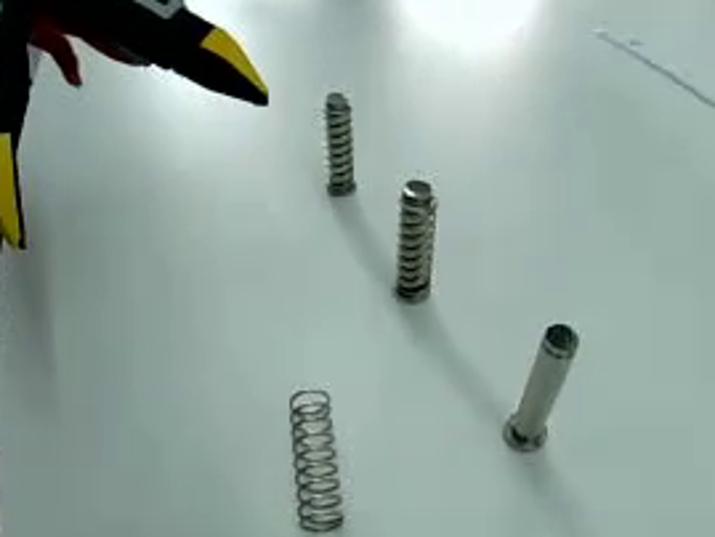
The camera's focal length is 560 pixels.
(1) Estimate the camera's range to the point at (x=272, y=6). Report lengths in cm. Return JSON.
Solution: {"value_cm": 59.2}
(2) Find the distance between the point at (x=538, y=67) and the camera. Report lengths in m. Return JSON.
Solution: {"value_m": 0.456}
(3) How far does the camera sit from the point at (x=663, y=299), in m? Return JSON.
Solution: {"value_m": 0.256}
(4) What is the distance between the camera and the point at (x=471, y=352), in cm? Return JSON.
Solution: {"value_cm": 23.6}
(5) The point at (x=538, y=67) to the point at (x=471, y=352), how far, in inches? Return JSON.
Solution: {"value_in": 12.8}
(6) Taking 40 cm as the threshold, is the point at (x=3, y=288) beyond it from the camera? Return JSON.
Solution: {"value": false}
